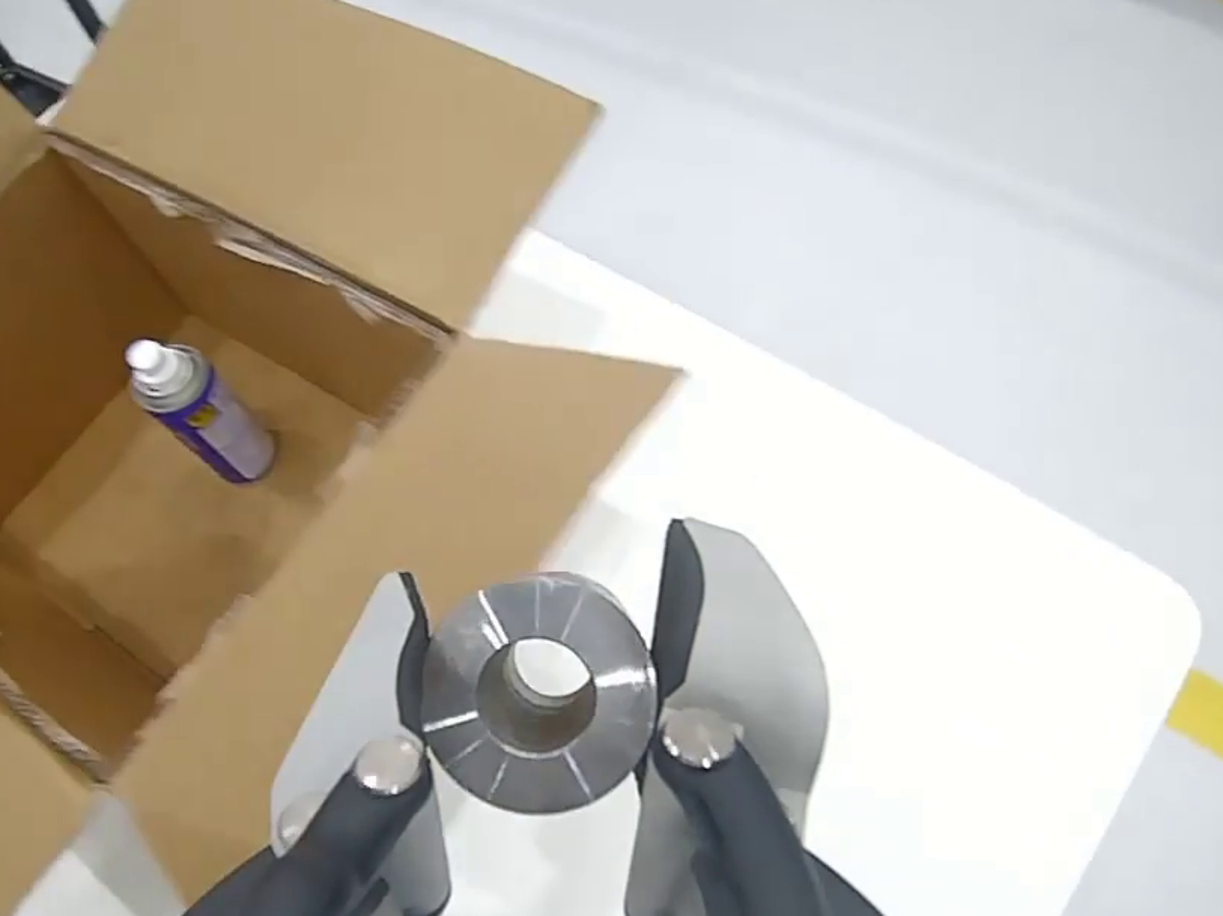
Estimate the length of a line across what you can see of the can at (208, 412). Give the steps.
True span ≈ 11.2 cm
Endpoints: (132, 345), (269, 466)
Span in pixels = √((269 - 132)² + (466 - 345)²) = 183 px
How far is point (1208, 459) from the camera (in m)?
1.048
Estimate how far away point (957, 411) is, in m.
1.109
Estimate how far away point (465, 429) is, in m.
0.283
